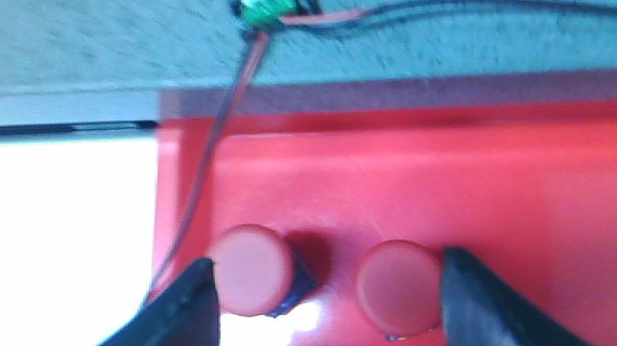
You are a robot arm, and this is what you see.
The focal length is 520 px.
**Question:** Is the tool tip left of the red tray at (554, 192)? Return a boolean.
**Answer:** true

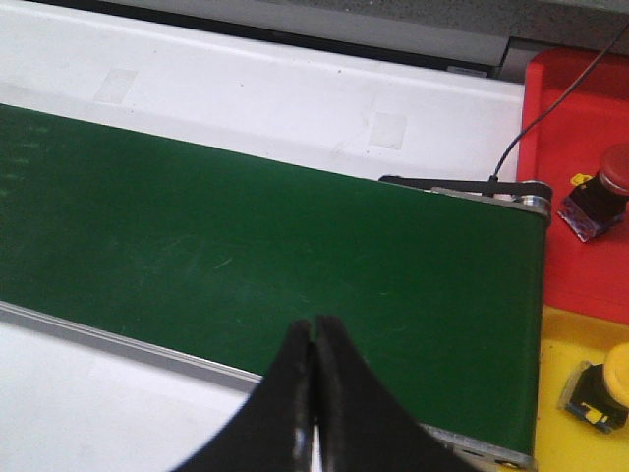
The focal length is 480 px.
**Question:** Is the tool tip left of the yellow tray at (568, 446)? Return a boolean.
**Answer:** true

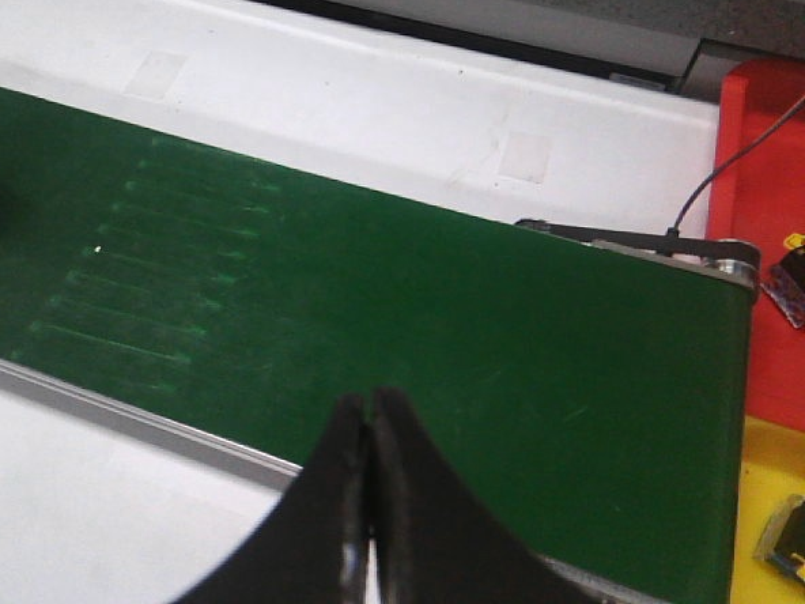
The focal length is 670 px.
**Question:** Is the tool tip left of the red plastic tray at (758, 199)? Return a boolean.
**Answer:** true

